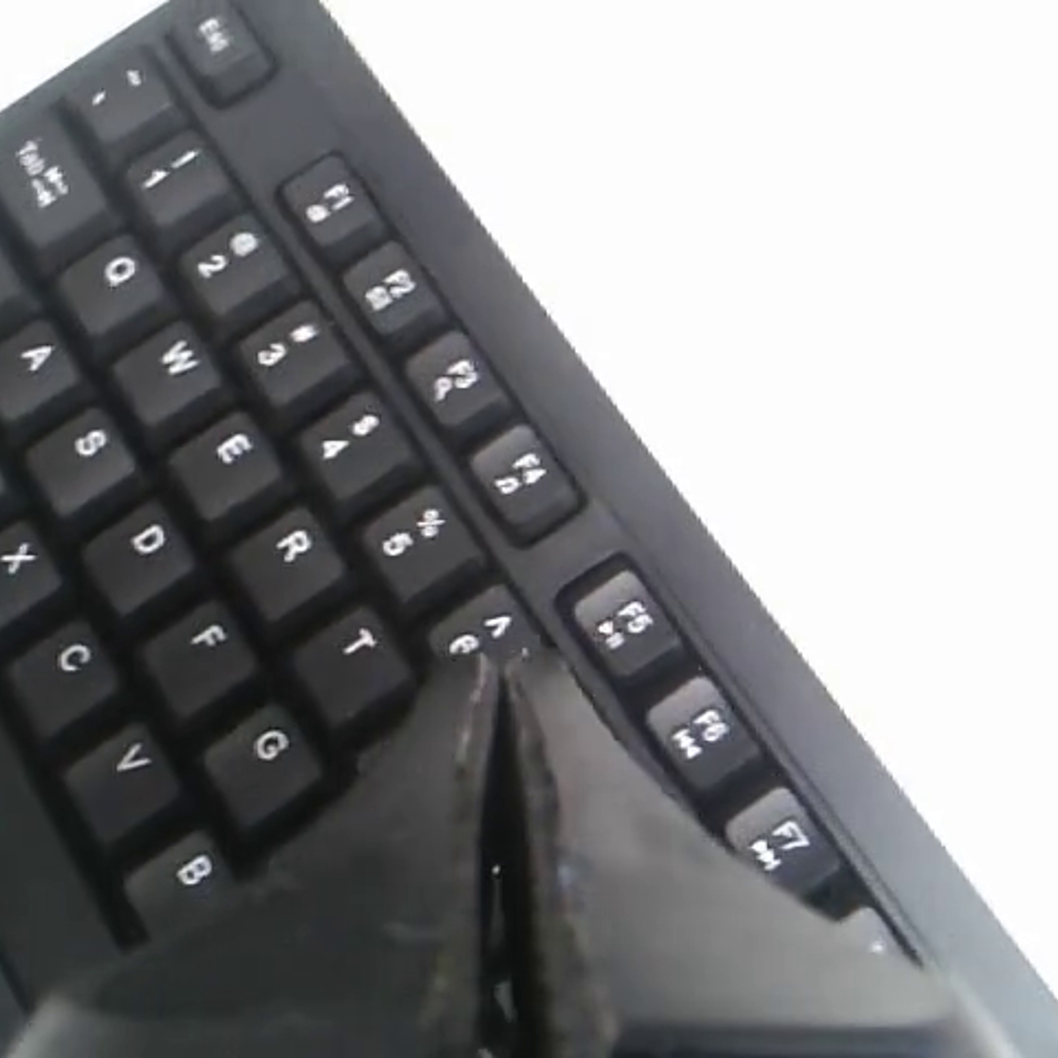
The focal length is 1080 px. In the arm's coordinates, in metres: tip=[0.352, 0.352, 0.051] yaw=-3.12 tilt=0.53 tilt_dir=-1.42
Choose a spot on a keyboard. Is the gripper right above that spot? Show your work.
Keyboard: pixel (190, 435)
Spot straight below the gripper: (511, 759)
Gap right in the image: about -0.053 m
Gap up in the image: about 0.050 m
Image right, in the arm's axes = (cos(yaw), sin(yaw)) = (cos(-3.12), sin(-3.12)) = (-1.000, -0.022)
Image up, in the arm's axes = (-sin(yaw), cos(yaw)) = (0.022, -1.000)
Move = gap right * image right + gap up * image up = -0.053 * (-1.000, -0.022) + 0.050 * (0.022, -1.000) = (0.054, -0.049) m
New position = tip + move = (0.352, 0.352) + (0.054, -0.049) = (0.406, 0.303) m
Distance to move = sqrt(0.054^2 + (-0.049)^2) = 0.073 m
Lined up (within 0.02 m)? 0.073 >= 0.02, so no
